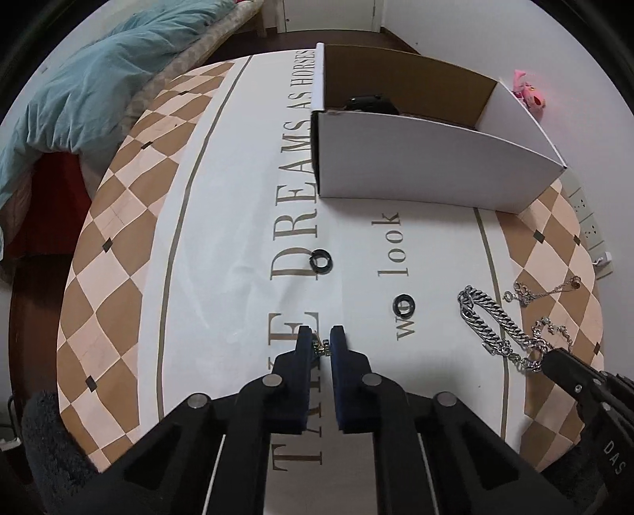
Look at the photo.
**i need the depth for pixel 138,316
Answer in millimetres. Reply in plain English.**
From the viewpoint of this photo, pixel 138,316 is 132 mm away.

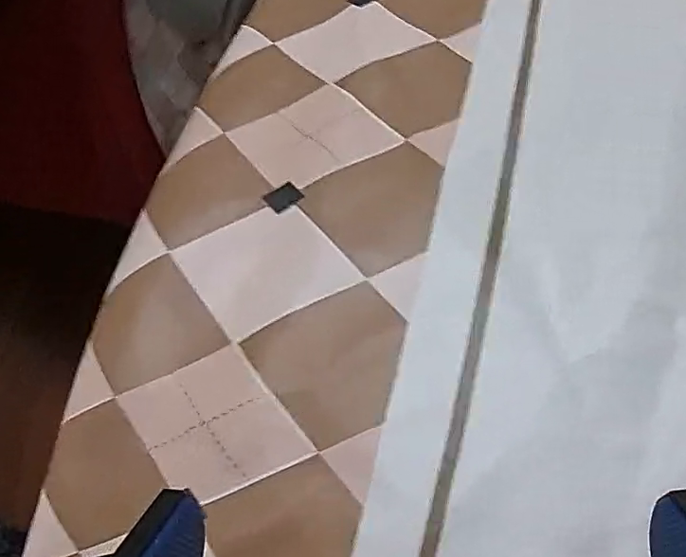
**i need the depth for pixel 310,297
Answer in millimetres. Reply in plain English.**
From the viewpoint of this photo, pixel 310,297 is 200 mm away.

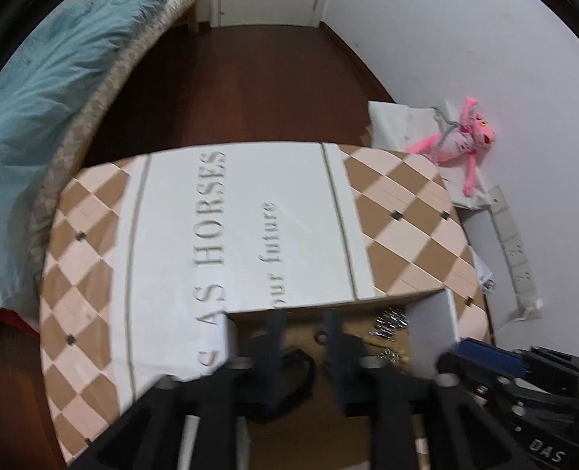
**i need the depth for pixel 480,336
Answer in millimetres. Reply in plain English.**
From the viewpoint of this photo, pixel 480,336 is 222 mm away.

